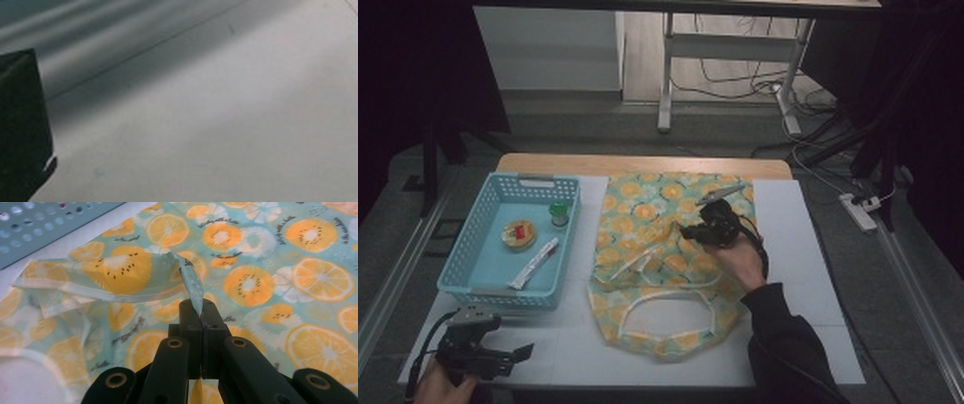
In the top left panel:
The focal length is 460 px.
Input: I'd like the distance from the camera to the surface at column 203, row 55. No need to be exact.
Output: 14 cm
Input: does the surface at column 197, row 190 sit further than 30 cm away from the lens
Write 1 for yes and 0 for no.
Output: 0
Input: From this vantage point, how far off is the surface at column 76, row 121? No need to be exact.
Output: 13 cm
Input: What depth does the camera see the surface at column 20, row 133 at? No need to be exact.
Output: 8 cm
Input: Quick one: depth of the surface at column 238, row 175? No need to be exact.
Output: 13 cm
